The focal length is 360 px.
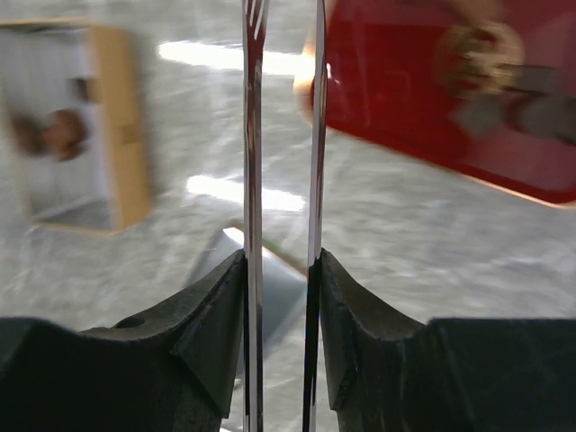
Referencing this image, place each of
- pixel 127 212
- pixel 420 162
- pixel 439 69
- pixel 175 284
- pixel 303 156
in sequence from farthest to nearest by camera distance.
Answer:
pixel 175 284
pixel 127 212
pixel 303 156
pixel 420 162
pixel 439 69

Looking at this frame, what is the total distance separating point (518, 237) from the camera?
30.0cm

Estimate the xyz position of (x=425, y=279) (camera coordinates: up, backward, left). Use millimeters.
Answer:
(-62, -333, -123)

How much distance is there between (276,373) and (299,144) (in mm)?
270

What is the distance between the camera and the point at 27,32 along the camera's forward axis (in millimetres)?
350

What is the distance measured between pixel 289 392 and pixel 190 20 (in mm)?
411

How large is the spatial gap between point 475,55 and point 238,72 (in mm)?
191

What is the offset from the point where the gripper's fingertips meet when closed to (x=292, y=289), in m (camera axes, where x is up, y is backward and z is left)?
(-0.060, -0.223, -0.003)

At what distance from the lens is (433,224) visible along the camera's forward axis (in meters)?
0.314

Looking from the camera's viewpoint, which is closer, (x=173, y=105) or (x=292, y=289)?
(x=173, y=105)

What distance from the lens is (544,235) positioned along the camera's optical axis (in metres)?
0.294

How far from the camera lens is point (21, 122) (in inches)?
14.00

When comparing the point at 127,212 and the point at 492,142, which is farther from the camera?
the point at 127,212

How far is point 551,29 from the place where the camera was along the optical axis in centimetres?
24.7

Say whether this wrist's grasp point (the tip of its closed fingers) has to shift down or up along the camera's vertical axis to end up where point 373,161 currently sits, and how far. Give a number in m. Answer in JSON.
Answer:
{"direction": "up", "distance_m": 0.064}

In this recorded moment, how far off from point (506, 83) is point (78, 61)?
0.386 m

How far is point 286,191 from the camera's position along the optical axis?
338 millimetres

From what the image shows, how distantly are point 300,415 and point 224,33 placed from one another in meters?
0.428

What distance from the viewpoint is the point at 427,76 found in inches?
10.83

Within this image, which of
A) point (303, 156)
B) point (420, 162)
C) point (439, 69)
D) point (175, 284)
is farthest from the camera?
point (175, 284)

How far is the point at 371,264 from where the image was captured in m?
0.342

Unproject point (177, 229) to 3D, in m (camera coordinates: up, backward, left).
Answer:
(-0.016, -0.384, 0.127)

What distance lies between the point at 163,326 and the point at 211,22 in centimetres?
30.3

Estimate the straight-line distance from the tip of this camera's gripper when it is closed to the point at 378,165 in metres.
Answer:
0.189

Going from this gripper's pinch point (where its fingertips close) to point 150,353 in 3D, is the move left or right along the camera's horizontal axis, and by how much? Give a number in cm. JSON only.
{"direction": "left", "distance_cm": 1.6}

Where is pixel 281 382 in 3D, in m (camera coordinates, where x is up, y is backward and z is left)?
(-0.202, -0.422, 0.016)

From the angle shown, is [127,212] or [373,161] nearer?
[373,161]
